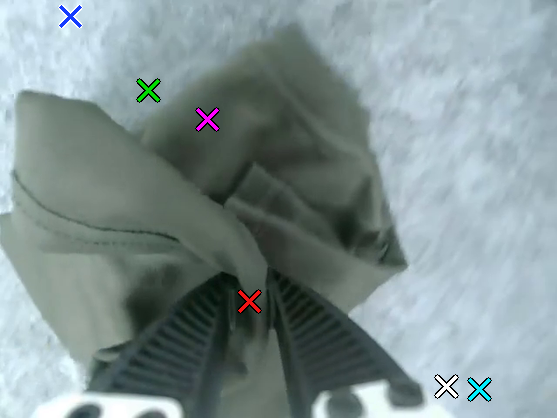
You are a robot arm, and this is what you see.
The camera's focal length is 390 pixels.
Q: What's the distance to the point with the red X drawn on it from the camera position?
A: About 128 mm from the camera.
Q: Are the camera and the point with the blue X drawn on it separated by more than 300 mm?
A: nope
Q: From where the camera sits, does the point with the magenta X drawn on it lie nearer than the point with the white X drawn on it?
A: yep
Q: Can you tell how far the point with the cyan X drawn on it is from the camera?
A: Close to 212 mm.
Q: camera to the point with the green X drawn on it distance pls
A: About 194 mm from the camera.
